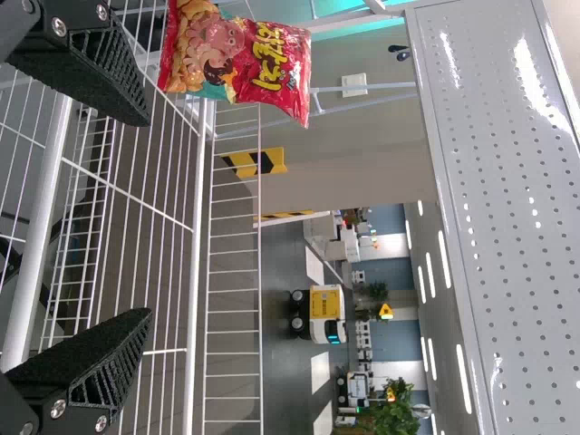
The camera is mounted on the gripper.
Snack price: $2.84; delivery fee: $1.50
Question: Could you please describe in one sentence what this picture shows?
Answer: A sideways view from a gripper with black fingers shows a red snack bag by white wire racks and a white panel, with a room containing a yellow and white wheeled vehicle and plants in the background.

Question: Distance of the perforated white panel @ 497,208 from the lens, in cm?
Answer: 44.4 centimetres.

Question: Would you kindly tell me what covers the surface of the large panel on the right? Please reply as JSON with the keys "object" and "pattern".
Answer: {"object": "panel", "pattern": "rows of small round holes"}

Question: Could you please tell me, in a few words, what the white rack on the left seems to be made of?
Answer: White-coated metal wire

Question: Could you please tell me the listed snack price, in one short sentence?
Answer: The listed snack price is $2.84.

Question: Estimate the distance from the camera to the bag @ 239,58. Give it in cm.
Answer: 50.4 centimetres.

